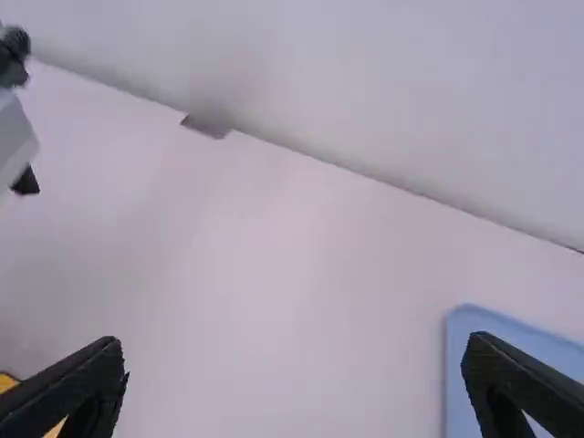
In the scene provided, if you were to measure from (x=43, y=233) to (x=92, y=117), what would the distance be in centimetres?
19.6

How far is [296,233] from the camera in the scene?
1.354ft

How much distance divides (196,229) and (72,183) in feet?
0.49

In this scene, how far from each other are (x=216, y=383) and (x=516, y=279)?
0.37 m

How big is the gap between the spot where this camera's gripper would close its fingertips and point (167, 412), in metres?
0.23

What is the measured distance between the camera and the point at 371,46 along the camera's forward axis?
40.4 centimetres

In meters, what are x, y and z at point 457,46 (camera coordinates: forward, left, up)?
(0.379, -0.176, 0.189)

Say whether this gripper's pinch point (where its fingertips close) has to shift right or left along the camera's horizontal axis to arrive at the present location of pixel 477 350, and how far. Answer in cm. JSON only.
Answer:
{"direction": "right", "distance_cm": 4.5}

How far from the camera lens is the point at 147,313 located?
0.32 m

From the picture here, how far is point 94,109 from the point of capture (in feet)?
1.58

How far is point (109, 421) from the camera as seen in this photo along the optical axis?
0.285 ft

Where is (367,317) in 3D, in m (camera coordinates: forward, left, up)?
(0.361, -0.075, -0.095)

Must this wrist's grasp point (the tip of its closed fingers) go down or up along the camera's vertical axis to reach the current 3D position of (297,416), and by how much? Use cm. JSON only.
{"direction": "down", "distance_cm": 12.2}

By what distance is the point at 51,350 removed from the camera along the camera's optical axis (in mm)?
283

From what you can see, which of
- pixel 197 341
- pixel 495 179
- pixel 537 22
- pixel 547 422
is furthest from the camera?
pixel 495 179

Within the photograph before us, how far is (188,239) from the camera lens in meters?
0.38

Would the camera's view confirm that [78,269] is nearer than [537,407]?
No

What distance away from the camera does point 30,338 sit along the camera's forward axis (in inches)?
11.26

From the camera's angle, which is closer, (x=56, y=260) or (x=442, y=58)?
(x=56, y=260)

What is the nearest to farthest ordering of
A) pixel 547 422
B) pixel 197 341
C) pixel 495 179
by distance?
pixel 547 422 → pixel 197 341 → pixel 495 179

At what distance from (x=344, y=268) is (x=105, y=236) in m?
0.25

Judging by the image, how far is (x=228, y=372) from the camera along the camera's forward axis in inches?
11.84

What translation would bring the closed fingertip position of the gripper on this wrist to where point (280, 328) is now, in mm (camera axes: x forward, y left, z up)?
(240, 12, -63)

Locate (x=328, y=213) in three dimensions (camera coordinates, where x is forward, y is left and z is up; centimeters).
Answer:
(44.3, -4.3, 1.1)

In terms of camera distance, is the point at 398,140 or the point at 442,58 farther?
the point at 398,140

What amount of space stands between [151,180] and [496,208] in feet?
1.51

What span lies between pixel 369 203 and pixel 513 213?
0.695 feet
